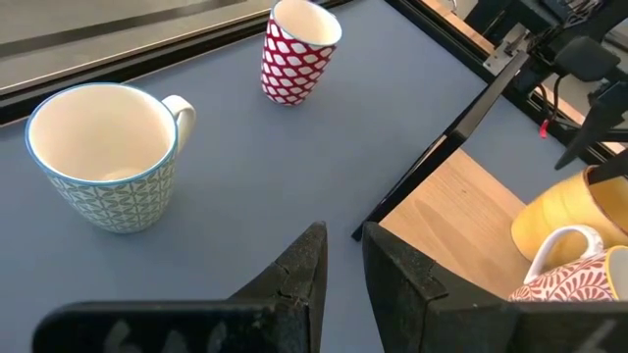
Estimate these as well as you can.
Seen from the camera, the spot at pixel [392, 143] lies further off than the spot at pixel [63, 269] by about 20.3 centimetres.
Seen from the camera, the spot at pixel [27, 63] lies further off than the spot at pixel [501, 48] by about 55.7 centimetres.
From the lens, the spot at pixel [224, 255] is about 29.6 centimetres away.
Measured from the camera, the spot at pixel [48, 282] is 24.3 centimetres away.
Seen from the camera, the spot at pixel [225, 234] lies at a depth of 30.6 centimetres.
